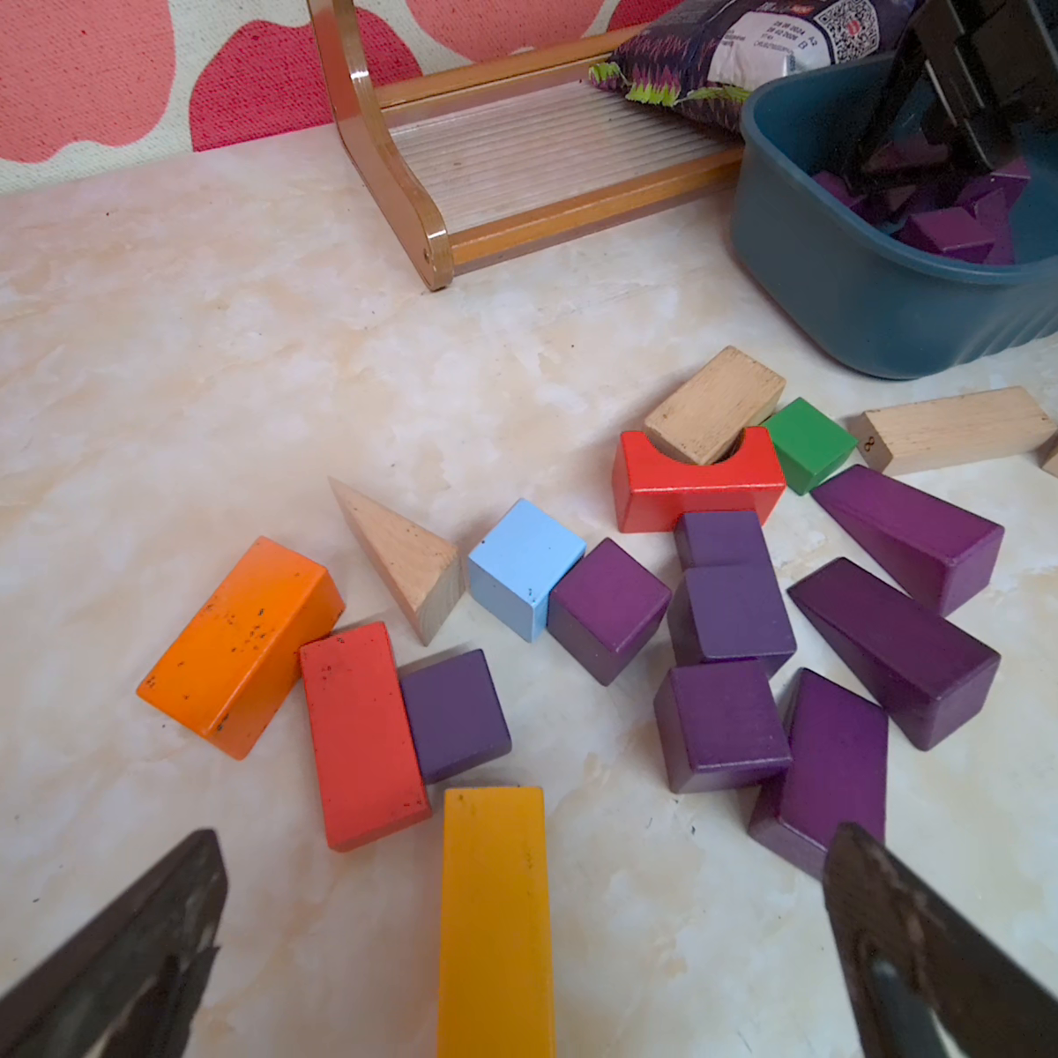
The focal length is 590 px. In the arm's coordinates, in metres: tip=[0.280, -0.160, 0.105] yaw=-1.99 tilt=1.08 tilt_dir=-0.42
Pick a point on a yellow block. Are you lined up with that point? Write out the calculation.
Yellow block: pixel (497, 915)
Going straight down, the gripper lands at: (520, 894)
Error right in the picture: about -0.006 m
Error up in the picture: about -0.004 m
Picture right, in the arm's axes = (cos(yaw), sin(yaw)) = (cos(-1.99), sin(-1.99)) = (-0.407, -0.913)
Picture up, in the arm's axes = (-sin(yaw), cos(yaw)) = (0.913, -0.407)
Move = error right * picture right + error up * picture up = -0.006 * (-0.407, -0.913) + (-0.004) * (0.913, -0.407) = (-0.001, 0.007) m
Target = tip + move = (0.280, -0.160) + (-0.001, 0.007) = (0.279, -0.153) m
Distance to move = sqrt((-0.001)^2 + 0.007^2) = 0.007 m
Lined up (within 0.02 m)? 0.007 < 0.02, so yes
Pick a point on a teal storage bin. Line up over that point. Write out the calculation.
Teal storage bin: pixel (964, 311)
Going straight down, the gripper lands at: (520, 894)
Error right in the picture: about 0.182 m
Error up in the picture: about 0.187 m
Picture right, in the arm's axes = (cos(yaw), sin(yaw)) = (cos(-1.99), sin(-1.99)) = (-0.407, -0.913)
Picture up, in the arm's axes = (-sin(yaw), cos(yaw)) = (0.913, -0.407)
Move = error right * picture right + error up * picture up = 0.182 * (-0.407, -0.913) + 0.187 * (0.913, -0.407) = (0.097, -0.242) m
Target = tip + move = (0.280, -0.160) + (0.097, -0.242) = (0.377, -0.402) m
Distance to move = sqrt(0.097^2 + (-0.242)^2) = 0.261 m
Lined up before moving (within 0.02 m)? 0.261 >= 0.02, so no
